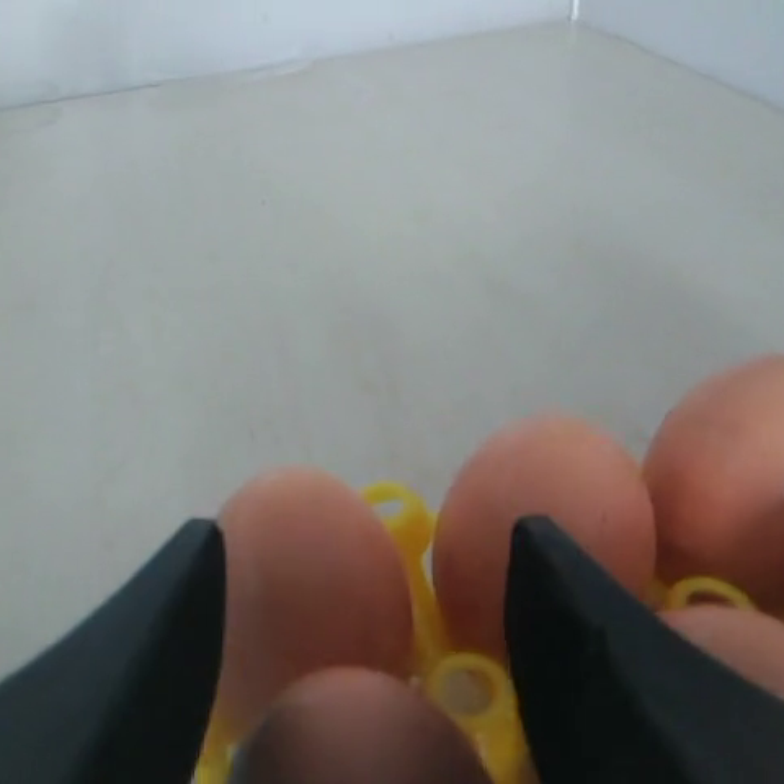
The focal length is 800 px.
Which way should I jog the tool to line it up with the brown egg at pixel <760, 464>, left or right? right
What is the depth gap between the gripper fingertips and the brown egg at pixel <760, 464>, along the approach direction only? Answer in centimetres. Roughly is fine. 4 cm
